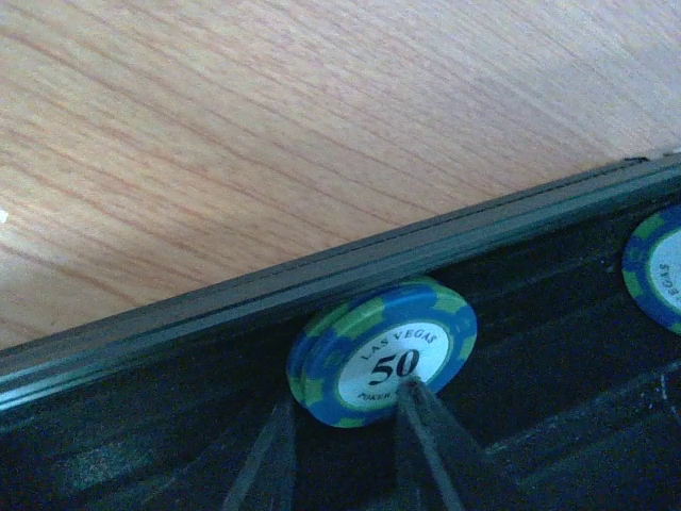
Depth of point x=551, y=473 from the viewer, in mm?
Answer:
The camera is 121mm from point x=551, y=473.
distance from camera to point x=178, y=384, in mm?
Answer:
That's 93mm.
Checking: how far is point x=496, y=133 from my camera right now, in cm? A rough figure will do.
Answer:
11cm.
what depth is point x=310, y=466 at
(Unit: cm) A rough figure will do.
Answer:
The camera is 9cm from point x=310, y=466.
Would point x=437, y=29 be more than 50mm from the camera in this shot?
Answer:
Yes
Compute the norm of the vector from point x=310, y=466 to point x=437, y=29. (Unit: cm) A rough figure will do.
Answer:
About 11cm apart.
